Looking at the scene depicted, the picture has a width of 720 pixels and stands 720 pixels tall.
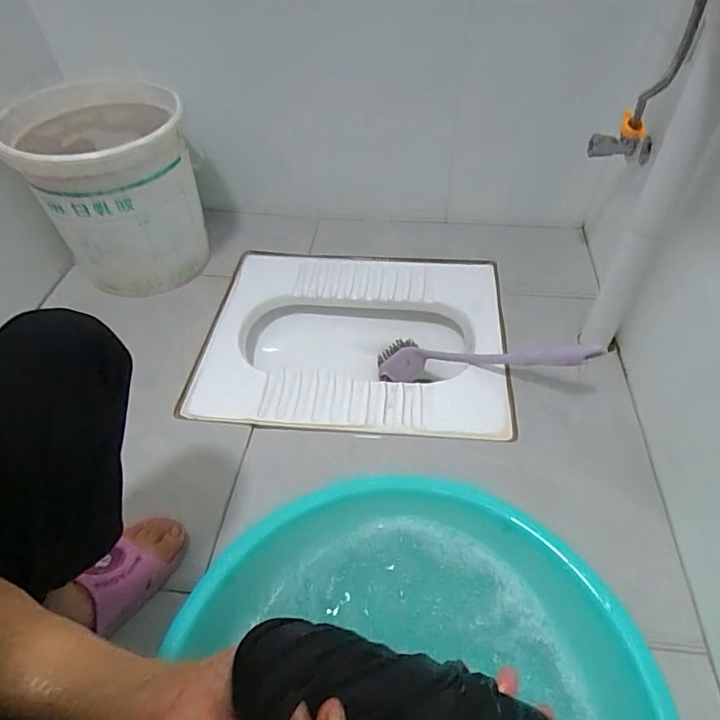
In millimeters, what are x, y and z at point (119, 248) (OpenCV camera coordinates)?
(-442, -206, 901)

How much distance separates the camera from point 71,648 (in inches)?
11.88

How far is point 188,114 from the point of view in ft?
3.749

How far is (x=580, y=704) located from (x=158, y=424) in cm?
66.4

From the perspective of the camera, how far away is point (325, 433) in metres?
0.775

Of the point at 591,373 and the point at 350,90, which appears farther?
the point at 350,90

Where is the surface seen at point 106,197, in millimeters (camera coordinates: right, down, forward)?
(-422, -271, 817)

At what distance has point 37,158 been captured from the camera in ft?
2.542

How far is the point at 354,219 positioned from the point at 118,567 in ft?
2.964

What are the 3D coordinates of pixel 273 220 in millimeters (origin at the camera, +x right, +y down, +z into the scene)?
(-215, -347, 1209)

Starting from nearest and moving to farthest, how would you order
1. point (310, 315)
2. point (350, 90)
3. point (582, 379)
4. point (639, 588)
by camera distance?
1. point (639, 588)
2. point (582, 379)
3. point (350, 90)
4. point (310, 315)

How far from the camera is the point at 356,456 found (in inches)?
30.39

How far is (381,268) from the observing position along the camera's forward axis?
3.468 feet

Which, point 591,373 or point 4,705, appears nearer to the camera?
point 4,705

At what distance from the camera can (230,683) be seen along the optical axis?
297mm

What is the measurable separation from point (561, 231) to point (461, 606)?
2.916ft

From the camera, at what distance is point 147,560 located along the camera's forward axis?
1.991ft

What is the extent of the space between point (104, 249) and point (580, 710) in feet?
3.219

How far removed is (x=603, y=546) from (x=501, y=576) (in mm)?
236

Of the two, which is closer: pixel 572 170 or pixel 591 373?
pixel 591 373

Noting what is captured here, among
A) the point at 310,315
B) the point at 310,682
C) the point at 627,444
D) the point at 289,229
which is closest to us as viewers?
the point at 310,682

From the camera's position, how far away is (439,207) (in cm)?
114.5

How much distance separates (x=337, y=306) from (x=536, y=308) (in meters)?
0.410
